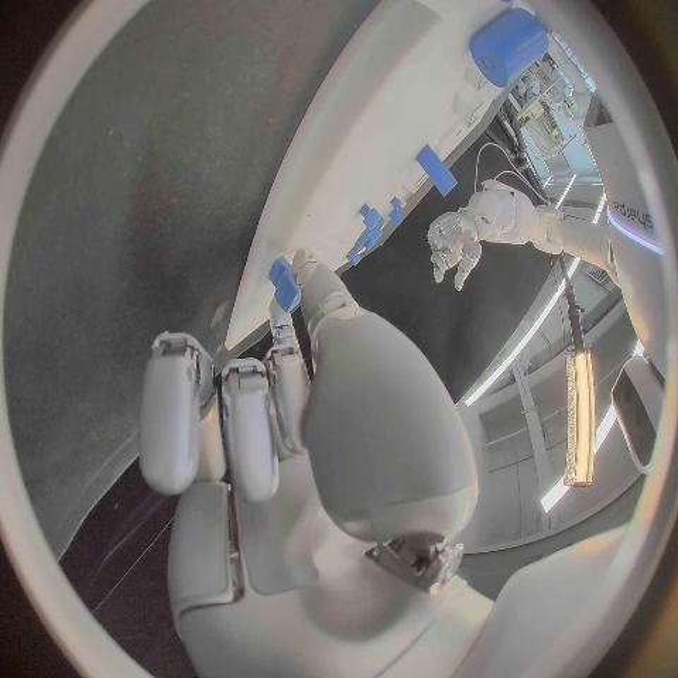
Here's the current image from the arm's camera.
How far is the spot at pixel (363, 269) from where the picture was taken? [inches] -> 40.9
How much distance separates the camera from the spot at pixel (376, 304)? [inches] -> 42.7
The spot at pixel (187, 319) is less than 2 inches from camera, true? -> No.
Which has more distance from the camera: the spot at pixel (271, 170) or the spot at pixel (439, 358)? -> spot at pixel (439, 358)
I'd like the distance from the camera to the spot at pixel (291, 191). [inches] -> 2.9
What depth would a depth sensor at the camera report for the spot at pixel (489, 435)? [inches] -> 79.6
